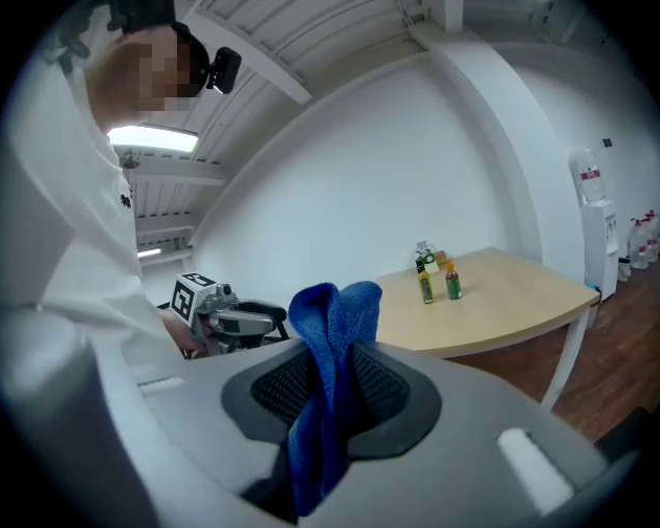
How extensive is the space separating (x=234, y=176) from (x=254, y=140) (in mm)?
602

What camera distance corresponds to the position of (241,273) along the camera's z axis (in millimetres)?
2444

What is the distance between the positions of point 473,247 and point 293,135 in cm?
208.4

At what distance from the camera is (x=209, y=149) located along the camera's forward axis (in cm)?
154.1

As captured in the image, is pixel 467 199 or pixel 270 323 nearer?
pixel 270 323

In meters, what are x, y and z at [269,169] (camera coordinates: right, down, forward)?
(-0.750, -1.170, 1.717)

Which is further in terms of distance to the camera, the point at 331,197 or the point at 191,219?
the point at 191,219

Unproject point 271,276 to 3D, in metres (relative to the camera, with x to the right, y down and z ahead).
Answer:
(-0.791, 0.165, 2.083)

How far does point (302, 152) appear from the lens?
1.47m

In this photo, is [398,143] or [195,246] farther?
[195,246]

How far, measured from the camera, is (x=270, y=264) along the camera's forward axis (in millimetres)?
2039

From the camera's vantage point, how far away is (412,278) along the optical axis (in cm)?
103.0

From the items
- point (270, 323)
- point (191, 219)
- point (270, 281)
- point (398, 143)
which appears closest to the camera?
point (270, 323)

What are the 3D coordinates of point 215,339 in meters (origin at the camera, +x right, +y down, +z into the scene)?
(-0.189, 0.126, 0.215)

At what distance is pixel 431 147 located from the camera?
0.95m

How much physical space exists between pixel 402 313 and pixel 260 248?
1969 millimetres

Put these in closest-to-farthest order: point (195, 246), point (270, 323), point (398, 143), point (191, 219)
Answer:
point (270, 323)
point (398, 143)
point (191, 219)
point (195, 246)

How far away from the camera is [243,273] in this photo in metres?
2.42

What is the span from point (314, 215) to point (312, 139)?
0.81m

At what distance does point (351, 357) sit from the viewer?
0.09m

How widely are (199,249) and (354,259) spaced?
3.89 meters

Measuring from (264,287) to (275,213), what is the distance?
42.71 inches

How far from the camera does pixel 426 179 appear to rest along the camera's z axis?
104.2 centimetres
